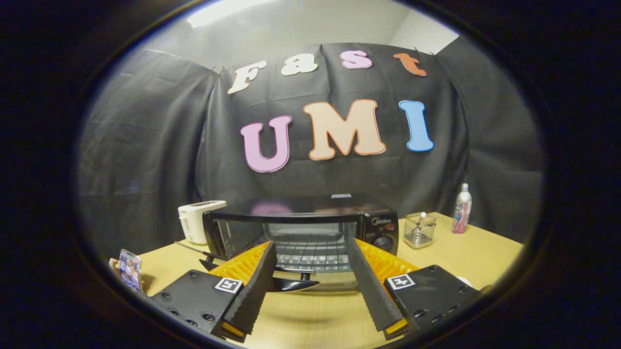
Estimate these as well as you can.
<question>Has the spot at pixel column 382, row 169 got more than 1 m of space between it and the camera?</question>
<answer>no</answer>
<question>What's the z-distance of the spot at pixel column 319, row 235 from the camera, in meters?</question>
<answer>about 0.443 m</answer>
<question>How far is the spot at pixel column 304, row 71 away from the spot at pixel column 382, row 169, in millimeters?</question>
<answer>about 773 mm</answer>
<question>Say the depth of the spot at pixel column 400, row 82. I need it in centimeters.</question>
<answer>about 62.3 cm</answer>
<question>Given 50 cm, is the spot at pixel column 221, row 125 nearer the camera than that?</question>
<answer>no</answer>
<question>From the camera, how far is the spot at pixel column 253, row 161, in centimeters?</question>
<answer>about 79.2 cm</answer>
